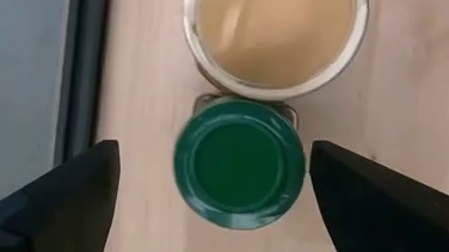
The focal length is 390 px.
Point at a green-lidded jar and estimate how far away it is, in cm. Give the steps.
Location: (241, 165)
Edge pixels: (227, 227), (251, 100)
Size in pixels = √((251 - 227)² + (227 - 100)²) = 129 px
True size ≈ 4.3 cm
Depth = focal length × true size / size in pixels = 390 × 4.3 / 129 = 13.0 cm
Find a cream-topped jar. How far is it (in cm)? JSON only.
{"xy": [277, 10], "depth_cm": 12.2}
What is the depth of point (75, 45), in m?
0.228
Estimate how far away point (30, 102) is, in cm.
25.1
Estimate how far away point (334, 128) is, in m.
0.225
